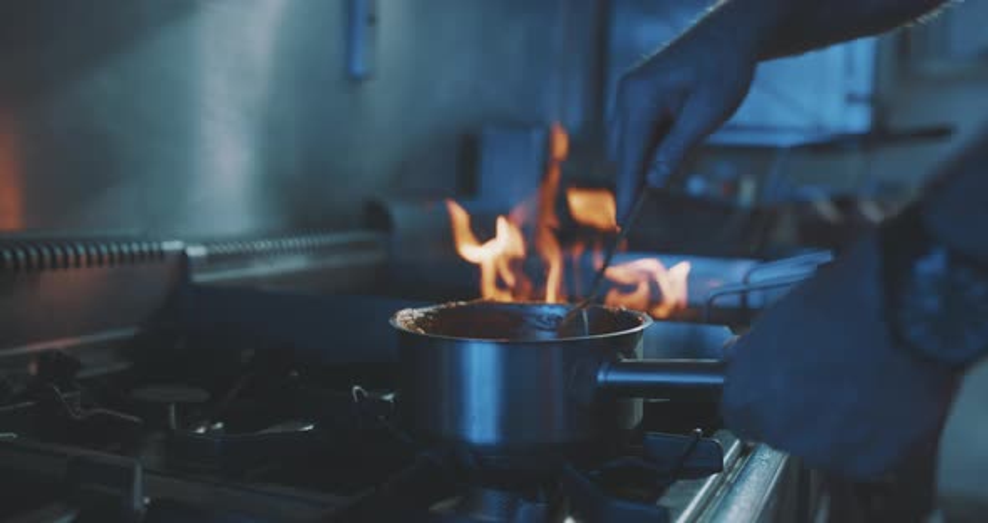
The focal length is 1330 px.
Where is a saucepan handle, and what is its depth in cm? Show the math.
Location: (662, 379)
Edges: (596, 379), (722, 378)
Span in pixels = sqrt((722 - 596)**2 + (379 - 378)**2) = 126 px
Real span ~ 7.7 cm
Distance from the camera = focal length * real span / span in pixels = 1330 * 7.7 / 126 = 81.3 cm
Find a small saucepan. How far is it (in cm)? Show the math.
Location: (531, 379)
Edges: (401, 372), (722, 383)
Span in pixels = sqrt((722 - 401)**2 + (383 - 372)**2) = 321 px
Real span ~ 20.3 cm
Distance from the camera = focal length * real span / span in pixels = 1330 * 20.3 / 321 = 84.1 cm
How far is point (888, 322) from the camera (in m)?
0.710
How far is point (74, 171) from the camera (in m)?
1.236
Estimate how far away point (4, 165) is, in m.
1.158
